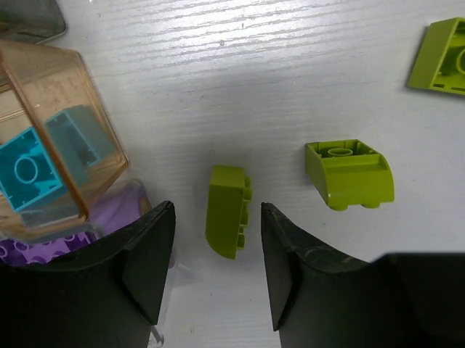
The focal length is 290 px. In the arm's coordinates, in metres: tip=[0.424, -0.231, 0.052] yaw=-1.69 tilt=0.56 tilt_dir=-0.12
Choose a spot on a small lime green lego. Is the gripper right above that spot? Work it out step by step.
Small lime green lego: pixel (349, 173)
Going straight down, the gripper lands at: (217, 203)
Error right in the picture ≈ 0.065 m
Error up in the picture ≈ 0.022 m
Picture right, in the arm's axes = (cos(yaw), sin(yaw)) = (cos(-1.69), sin(-1.69)) = (-0.119, -0.993)
Picture up, in the arm's axes = (-sin(yaw), cos(yaw)) = (0.993, -0.119)
Move = error right × picture right + error up × picture up = 0.065 × (-0.119, -0.993) + 0.022 × (0.993, -0.119) = (0.014, -0.067) m
Goal = tip + move = (0.424, -0.231) + (0.014, -0.067) = (0.438, -0.298) m
Length of the move = √(0.014² + (-0.067)²) = 0.068 m
Lined up (within 0.02 m)? 0.068 ≥ 0.02, so no
